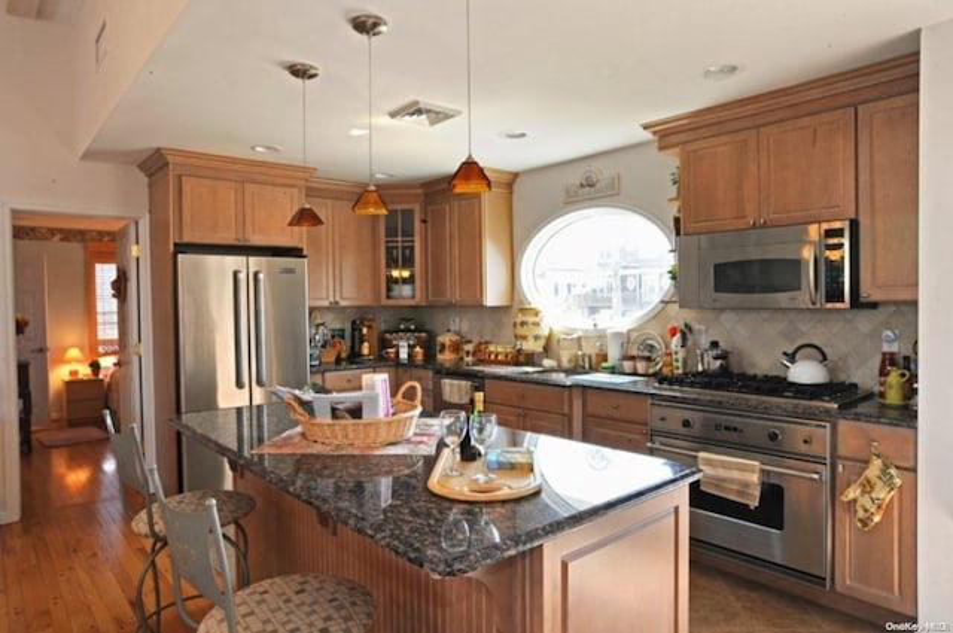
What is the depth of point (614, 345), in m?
4.316
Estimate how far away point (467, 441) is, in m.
1.917
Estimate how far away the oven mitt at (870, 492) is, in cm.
257.4
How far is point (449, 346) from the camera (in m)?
5.434
